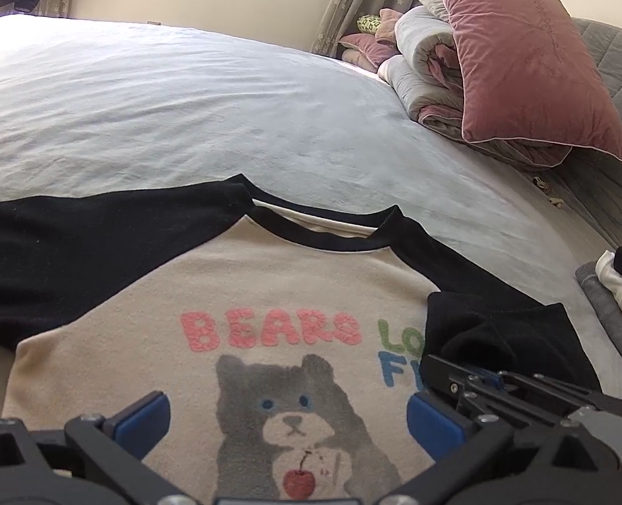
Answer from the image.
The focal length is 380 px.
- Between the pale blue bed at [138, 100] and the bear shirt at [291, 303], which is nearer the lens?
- the bear shirt
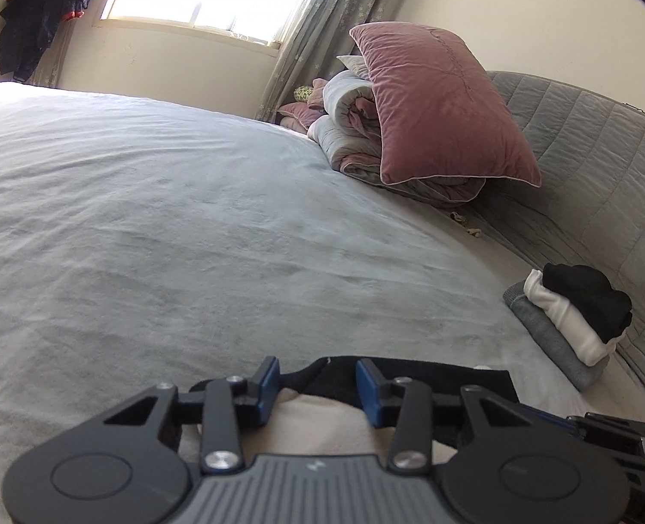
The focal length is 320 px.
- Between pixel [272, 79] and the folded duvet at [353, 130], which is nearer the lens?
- the folded duvet at [353, 130]
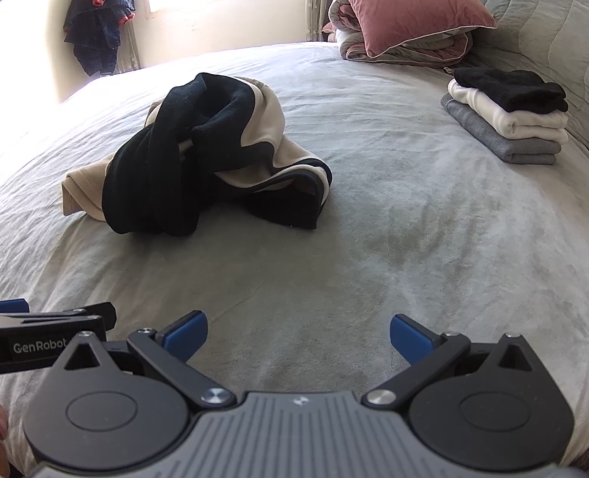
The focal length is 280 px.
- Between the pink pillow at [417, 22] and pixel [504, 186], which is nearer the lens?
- pixel [504, 186]
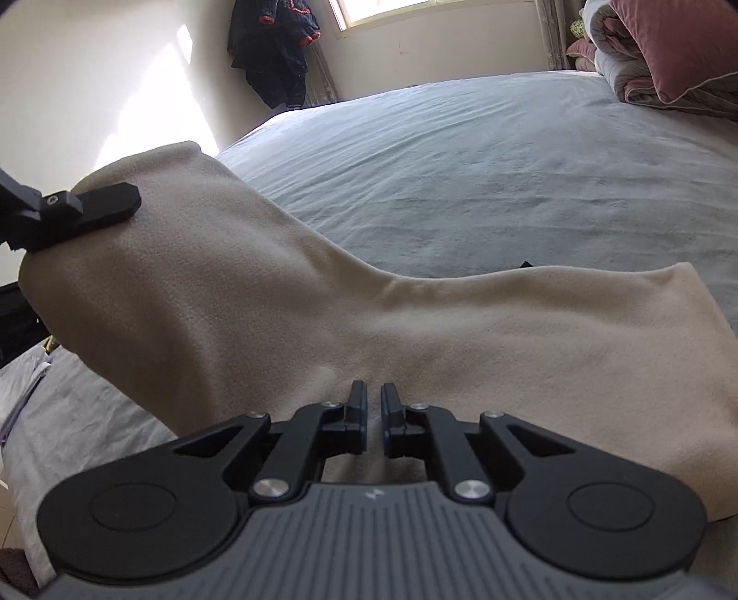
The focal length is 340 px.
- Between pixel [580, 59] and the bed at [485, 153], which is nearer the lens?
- the bed at [485, 153]
